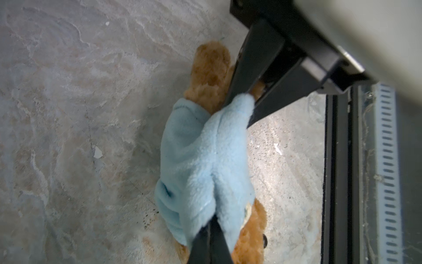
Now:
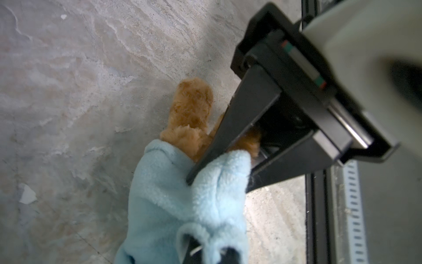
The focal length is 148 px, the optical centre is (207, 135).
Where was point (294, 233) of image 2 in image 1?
[310, 195]
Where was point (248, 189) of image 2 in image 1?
moved
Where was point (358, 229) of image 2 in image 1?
[391, 197]
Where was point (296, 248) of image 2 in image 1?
[311, 208]
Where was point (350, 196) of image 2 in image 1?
[383, 163]
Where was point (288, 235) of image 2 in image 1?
[302, 196]
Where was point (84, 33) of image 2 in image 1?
[121, 33]
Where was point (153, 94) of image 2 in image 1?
[175, 75]
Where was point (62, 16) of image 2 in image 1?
[107, 23]
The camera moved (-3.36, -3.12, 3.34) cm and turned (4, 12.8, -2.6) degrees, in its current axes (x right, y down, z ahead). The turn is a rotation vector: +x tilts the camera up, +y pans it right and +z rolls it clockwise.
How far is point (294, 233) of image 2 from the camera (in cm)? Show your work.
In image 1: (310, 195)
Lens distortion: small, but non-square pixels can throw off triangulation
Estimated depth ≈ 24.6 cm
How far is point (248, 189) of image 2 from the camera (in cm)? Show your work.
In image 1: it moved, so can't triangulate
Estimated depth ≈ 9.2 cm
